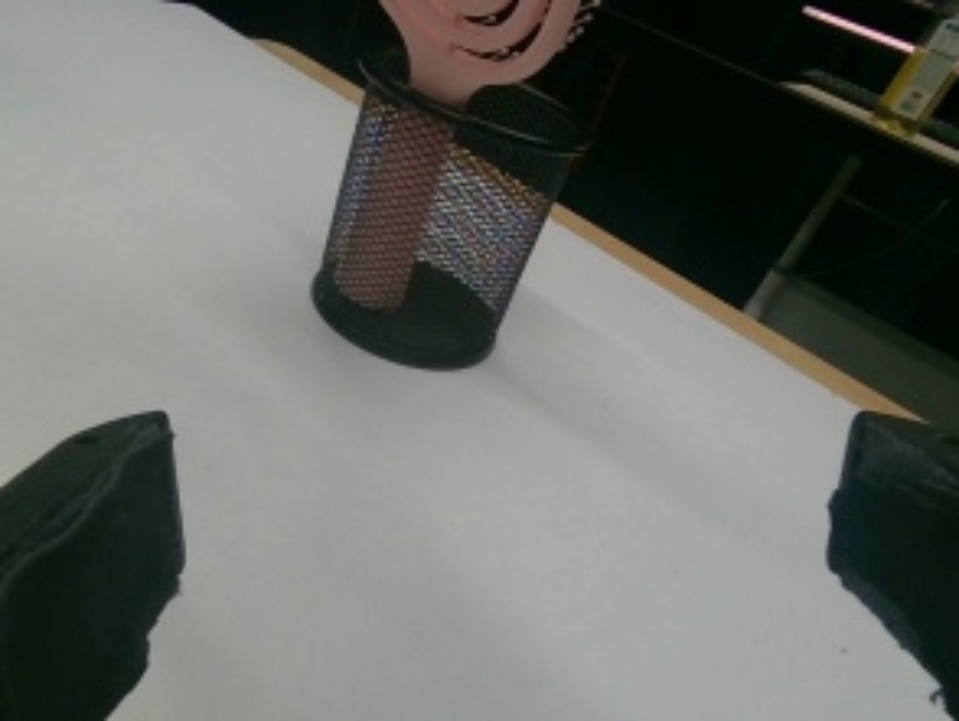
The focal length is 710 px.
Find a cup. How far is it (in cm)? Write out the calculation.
Pixel: (441, 230)
Edges: (341, 192), (534, 243)
Size in the image = sqrt((534 - 341)**2 + (243 - 192)**2) = 200 px
True size ~ 7.5 cm
Distance from the camera = focal length * true size / size in the image = 710 * 7.5 / 200 = 26.6 cm
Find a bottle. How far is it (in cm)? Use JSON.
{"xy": [934, 50], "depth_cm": 102.8}
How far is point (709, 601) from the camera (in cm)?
23.3
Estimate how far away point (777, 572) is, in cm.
25.6
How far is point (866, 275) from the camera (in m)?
1.585
